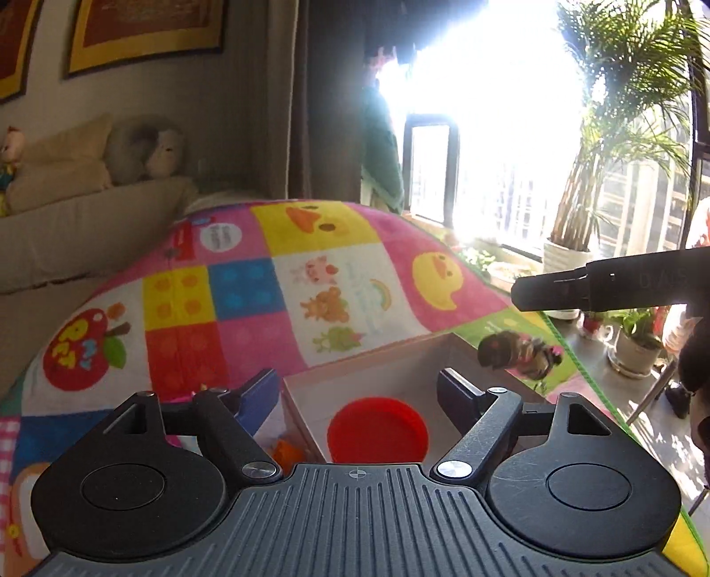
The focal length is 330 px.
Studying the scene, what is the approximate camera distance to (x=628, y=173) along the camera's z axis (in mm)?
1257

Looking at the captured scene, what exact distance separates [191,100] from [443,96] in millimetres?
2184

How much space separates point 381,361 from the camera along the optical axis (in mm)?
334

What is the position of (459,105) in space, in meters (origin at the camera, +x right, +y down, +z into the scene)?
(0.883, -1.584, 2.393)

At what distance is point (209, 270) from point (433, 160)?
9.450ft

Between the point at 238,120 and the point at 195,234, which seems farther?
the point at 238,120

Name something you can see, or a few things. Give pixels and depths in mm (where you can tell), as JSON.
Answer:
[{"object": "box", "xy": [391, 377], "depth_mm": 344}, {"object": "red cap", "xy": [377, 428]}, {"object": "mat", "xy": [249, 288], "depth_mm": 458}]

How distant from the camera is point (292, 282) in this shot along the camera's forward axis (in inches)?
19.14

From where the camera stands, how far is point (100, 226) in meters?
0.85

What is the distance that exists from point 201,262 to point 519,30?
2.17 meters

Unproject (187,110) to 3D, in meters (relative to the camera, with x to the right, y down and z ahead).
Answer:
(-0.661, -0.712, 1.036)

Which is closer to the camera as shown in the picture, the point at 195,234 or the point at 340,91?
the point at 195,234

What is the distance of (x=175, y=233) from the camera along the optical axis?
1.671 ft

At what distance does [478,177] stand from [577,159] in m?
1.16

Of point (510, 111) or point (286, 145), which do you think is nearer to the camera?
point (286, 145)

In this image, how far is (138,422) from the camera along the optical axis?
73 millimetres

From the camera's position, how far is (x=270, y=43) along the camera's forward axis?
66.7 cm

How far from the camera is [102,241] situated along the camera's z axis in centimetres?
86.0
